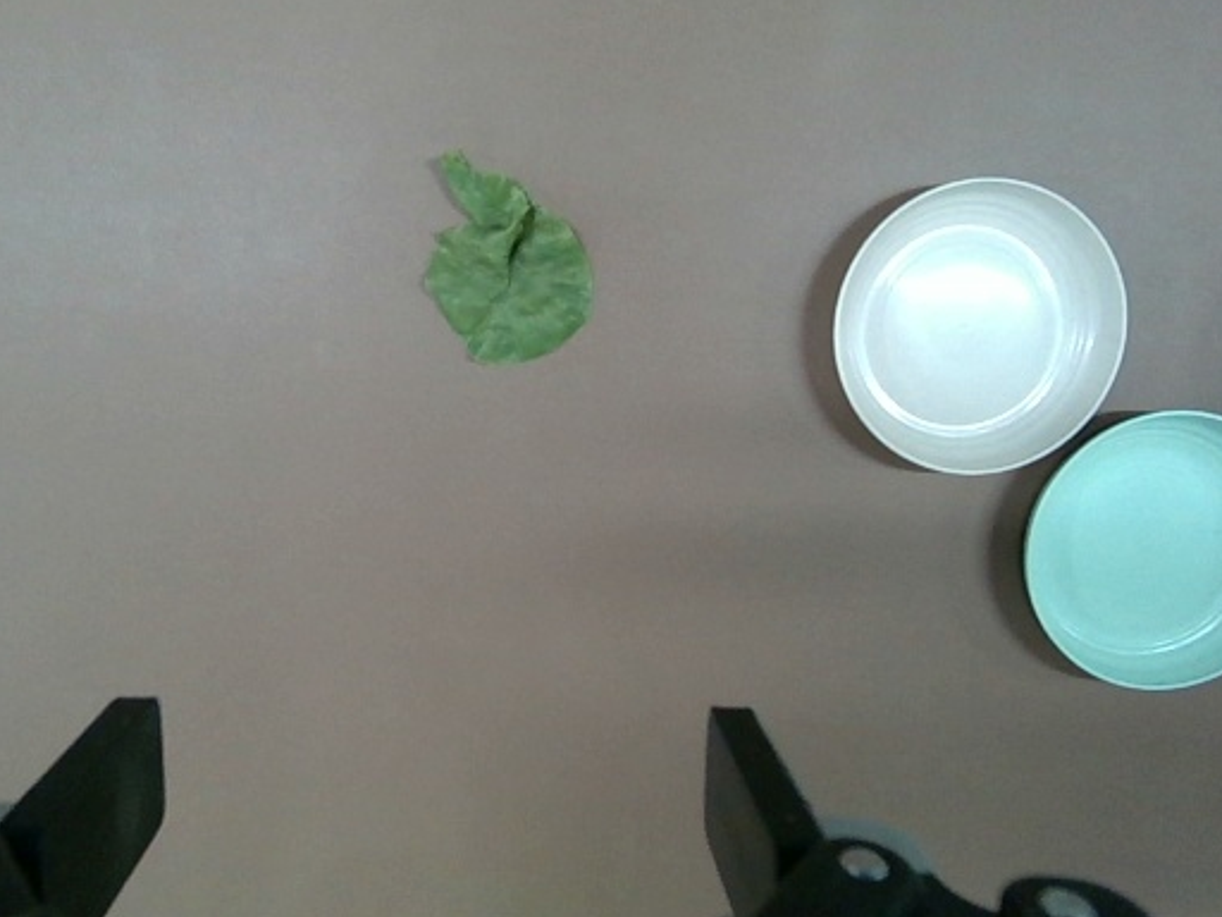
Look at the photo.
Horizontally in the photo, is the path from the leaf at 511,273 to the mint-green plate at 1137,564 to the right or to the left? Right.
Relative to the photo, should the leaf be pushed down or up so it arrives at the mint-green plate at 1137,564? Down.
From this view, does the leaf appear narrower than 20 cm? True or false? True.
